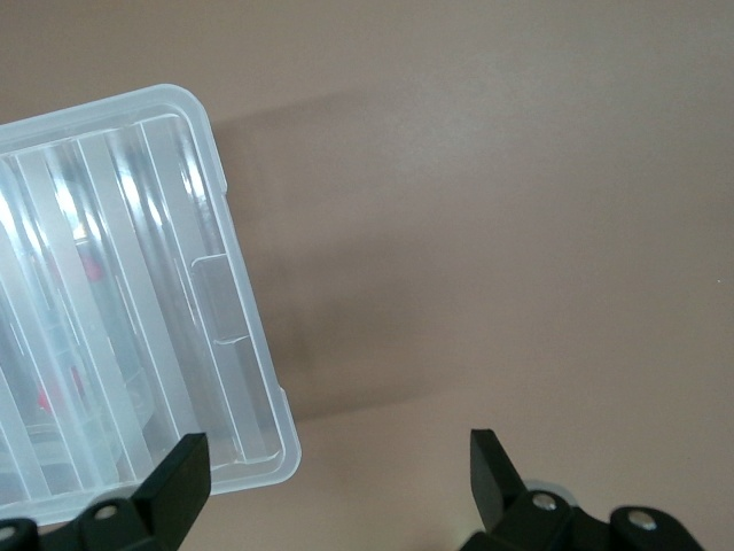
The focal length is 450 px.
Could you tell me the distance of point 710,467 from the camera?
63.0cm

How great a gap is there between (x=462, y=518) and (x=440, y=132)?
1.818ft

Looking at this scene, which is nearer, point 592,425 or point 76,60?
point 76,60

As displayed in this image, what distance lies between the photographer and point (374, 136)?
558 millimetres

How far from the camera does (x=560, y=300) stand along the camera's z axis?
590 millimetres

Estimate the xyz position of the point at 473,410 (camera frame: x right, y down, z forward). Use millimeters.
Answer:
(146, 188, 625)

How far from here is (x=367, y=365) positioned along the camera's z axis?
0.618 metres

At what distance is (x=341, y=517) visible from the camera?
0.667 metres

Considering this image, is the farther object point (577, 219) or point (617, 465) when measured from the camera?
point (617, 465)

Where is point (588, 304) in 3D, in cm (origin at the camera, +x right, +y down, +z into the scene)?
(29.2, 3.7, 58.9)

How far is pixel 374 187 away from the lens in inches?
22.45

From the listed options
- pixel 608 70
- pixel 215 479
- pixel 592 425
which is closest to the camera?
pixel 608 70

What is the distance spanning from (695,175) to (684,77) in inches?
4.67

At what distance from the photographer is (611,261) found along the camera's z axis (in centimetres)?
57.7

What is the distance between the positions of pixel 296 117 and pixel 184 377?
14.44 inches

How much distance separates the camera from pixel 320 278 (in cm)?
59.6

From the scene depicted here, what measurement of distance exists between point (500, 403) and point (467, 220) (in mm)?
261
